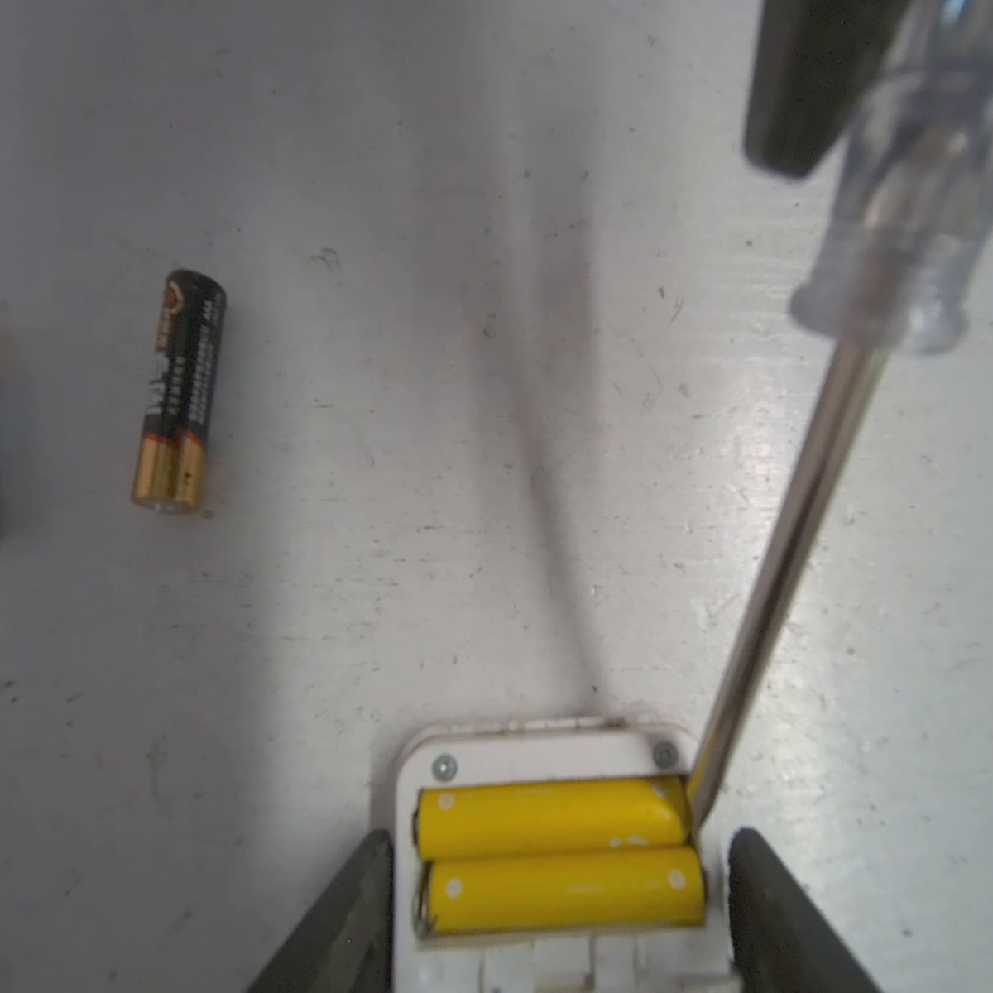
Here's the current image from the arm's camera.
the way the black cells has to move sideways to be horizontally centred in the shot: right.
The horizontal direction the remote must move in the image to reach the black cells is left.
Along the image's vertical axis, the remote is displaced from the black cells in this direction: down.
